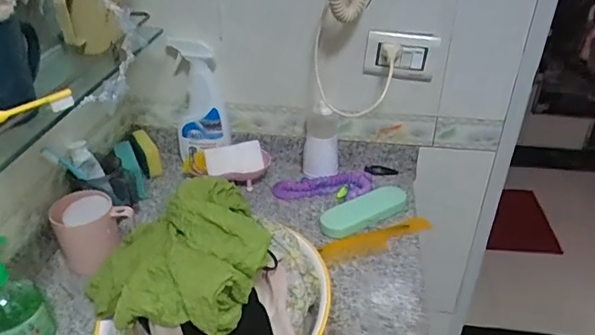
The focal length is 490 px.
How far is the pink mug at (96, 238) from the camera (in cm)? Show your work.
Edges: (107, 194), (68, 267)
Actual size ≈ 12.1 cm
Size in pixels = √((107 − 68)² + (267 − 194)²) = 83 px
Depth = focal length × actual size / size in pixels = 490 × 12.1 / 83 = 71.4 cm
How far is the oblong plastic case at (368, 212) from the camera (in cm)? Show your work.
Edges: (321, 230), (406, 193)
Actual size ≈ 16.3 cm
Size in pixels = √((406 − 321)² + (230 − 193)²) = 93 px
Depth = focal length × actual size / size in pixels = 490 × 16.3 / 93 = 85.9 cm
